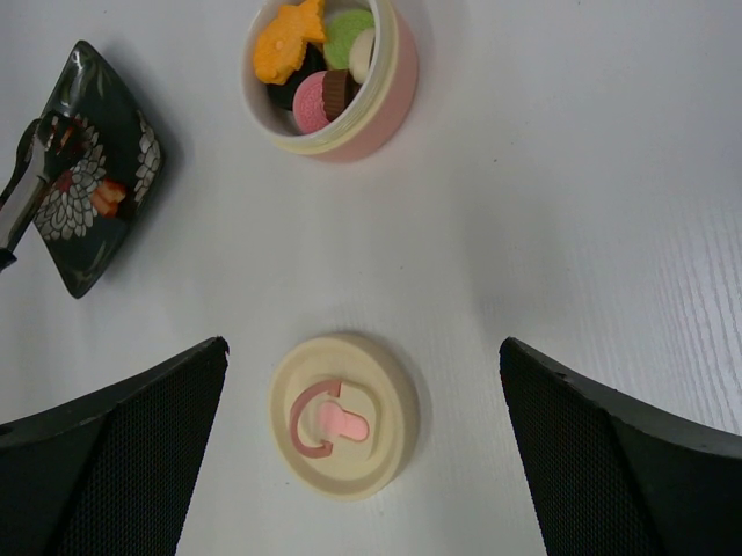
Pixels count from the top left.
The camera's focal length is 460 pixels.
Is the dark floral plate @ x=91, y=207 located on the left relative to the gripper in this image? (yes/no)
yes
